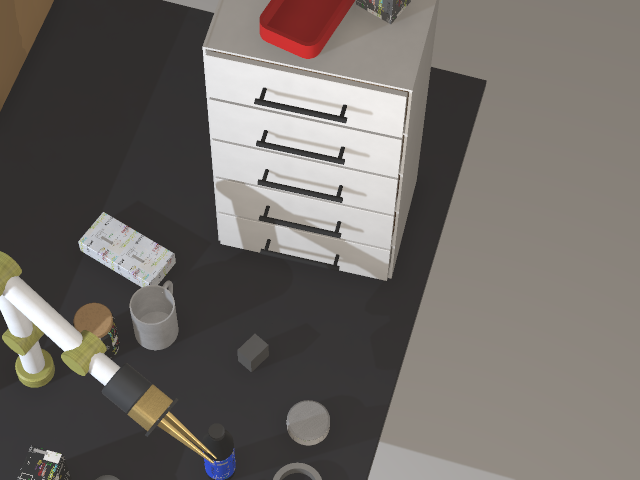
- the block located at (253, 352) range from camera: 3.15 m
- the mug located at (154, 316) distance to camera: 3.23 m
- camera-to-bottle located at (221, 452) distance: 2.94 m
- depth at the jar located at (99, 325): 3.10 m
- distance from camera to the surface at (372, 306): 3.26 m
